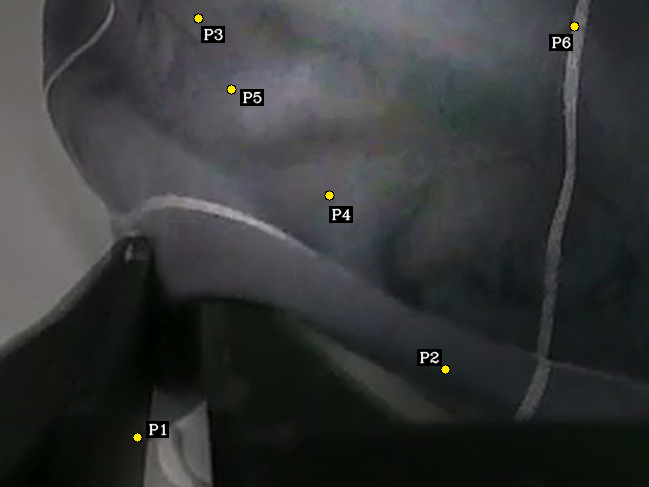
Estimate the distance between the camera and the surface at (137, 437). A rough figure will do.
Roughly 4 in.

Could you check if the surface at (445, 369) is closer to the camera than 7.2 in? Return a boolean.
True

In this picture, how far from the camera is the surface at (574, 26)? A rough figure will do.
Roughly 5 in.

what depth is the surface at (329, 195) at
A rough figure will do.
Roughly 6 in.

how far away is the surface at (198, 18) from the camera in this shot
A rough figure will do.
Roughly 6 in.

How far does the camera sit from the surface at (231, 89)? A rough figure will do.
Roughly 6 in.

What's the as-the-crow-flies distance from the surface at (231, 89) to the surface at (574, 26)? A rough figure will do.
Roughly 2 in.

